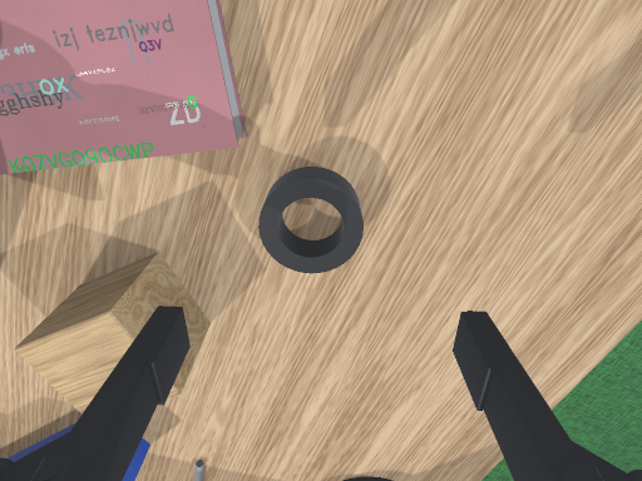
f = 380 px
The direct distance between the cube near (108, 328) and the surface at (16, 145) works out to 90mm.
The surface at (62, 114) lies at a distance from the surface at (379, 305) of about 183mm.
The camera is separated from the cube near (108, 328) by 170mm.
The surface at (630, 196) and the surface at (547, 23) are 99mm apart.
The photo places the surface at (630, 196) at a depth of 195mm.
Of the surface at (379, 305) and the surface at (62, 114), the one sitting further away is the surface at (379, 305).
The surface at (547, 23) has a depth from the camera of 161mm.
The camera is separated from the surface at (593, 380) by 1326mm.
